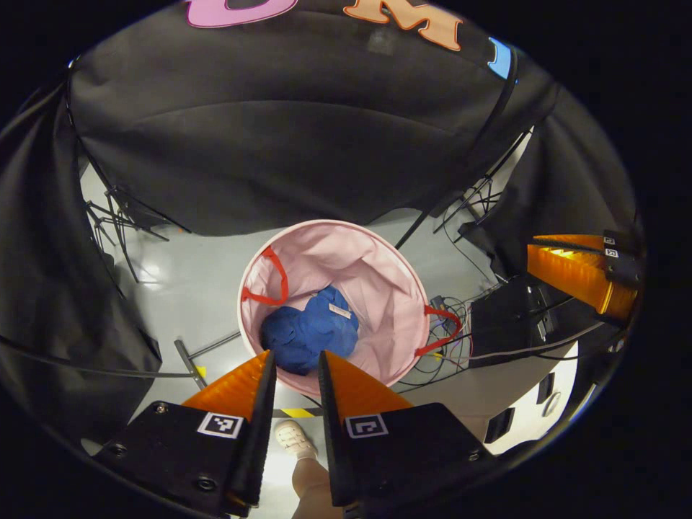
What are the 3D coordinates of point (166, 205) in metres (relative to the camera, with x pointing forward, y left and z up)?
(0.562, 0.569, 0.207)

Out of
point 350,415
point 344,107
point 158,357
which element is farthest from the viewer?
point 158,357

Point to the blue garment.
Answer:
(311,332)

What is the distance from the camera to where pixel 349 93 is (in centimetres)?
38.3

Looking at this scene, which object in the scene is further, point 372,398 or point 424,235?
point 424,235

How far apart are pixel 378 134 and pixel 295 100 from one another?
9.51 inches

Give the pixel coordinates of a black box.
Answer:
[509,324]

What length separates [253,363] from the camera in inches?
4.77

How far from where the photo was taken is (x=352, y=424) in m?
0.064

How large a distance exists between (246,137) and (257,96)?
13.3 centimetres

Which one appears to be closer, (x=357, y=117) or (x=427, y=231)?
(x=357, y=117)

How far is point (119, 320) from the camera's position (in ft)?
1.404

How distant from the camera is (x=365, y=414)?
7.8cm

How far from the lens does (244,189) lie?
61.1 cm

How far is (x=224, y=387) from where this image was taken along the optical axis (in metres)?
0.087

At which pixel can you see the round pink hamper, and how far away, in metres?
(395, 267), 0.433 metres

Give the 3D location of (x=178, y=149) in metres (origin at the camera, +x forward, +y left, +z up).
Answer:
(0.397, 0.396, 0.321)

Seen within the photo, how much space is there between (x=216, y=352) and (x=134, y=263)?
54.4cm

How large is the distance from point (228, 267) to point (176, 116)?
0.621 meters

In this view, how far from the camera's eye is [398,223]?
96.6cm
